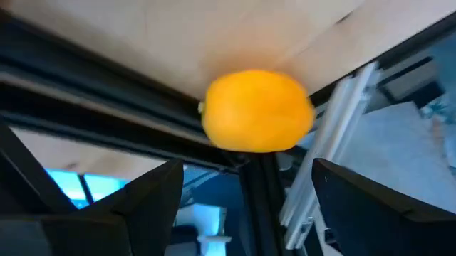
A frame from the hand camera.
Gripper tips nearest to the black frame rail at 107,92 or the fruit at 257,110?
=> the fruit
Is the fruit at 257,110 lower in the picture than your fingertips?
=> no
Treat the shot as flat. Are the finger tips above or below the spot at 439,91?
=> below
